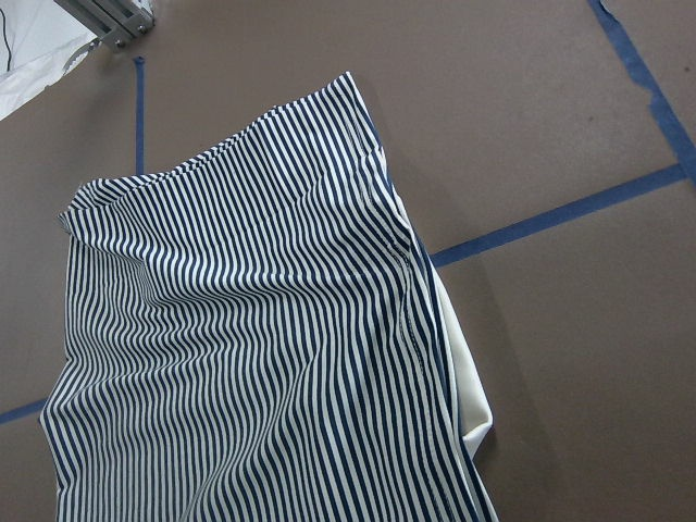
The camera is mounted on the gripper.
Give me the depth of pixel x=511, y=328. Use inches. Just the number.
11.1
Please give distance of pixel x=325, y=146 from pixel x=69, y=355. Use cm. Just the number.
29.4
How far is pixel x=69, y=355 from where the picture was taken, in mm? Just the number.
445
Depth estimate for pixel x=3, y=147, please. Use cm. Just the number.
63.3
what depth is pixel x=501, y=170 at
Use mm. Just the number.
315
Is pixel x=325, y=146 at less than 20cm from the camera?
No
